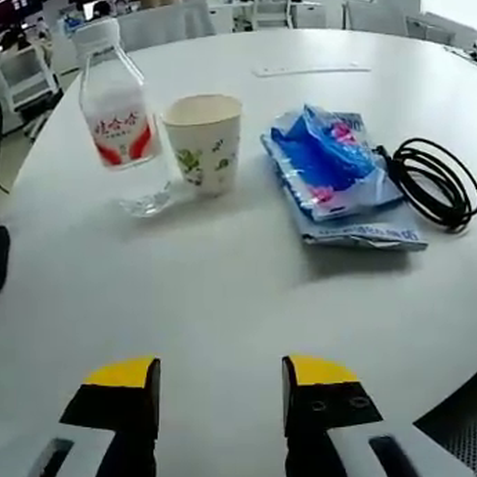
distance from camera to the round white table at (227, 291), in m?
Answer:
Approx. 0.208 m
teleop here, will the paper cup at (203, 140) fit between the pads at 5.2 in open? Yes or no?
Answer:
Yes
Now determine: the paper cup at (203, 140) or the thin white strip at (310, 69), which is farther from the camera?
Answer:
The thin white strip
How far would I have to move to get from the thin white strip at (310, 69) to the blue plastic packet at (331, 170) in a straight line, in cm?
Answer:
Approx. 42.1 cm
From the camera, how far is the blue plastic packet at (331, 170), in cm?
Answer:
Approx. 25.0 cm
